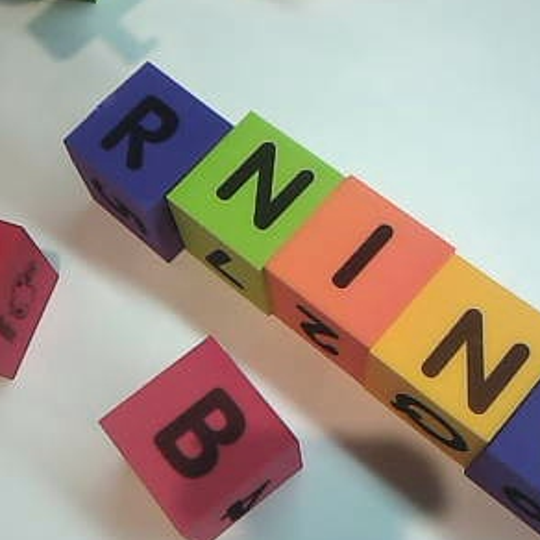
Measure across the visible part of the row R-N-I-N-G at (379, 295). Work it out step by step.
Actual size ≈ 6.4 cm
Edges: (331, 360), (428, 229)
Size in the image = √((428 - 331)² + (360 - 229)²) = 163 px
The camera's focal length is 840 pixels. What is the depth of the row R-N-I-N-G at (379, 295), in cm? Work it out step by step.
Depth = focal length × actual size / size in the image = 840 × 6.4 / 163 = 33.0 cm
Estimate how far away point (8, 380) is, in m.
0.357
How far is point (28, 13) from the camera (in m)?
0.429
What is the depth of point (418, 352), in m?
0.295
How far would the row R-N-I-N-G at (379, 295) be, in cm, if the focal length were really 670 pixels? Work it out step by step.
Depth = focal length × actual size / size in the image = 670 × 6.4 / 163 = 26.3 cm
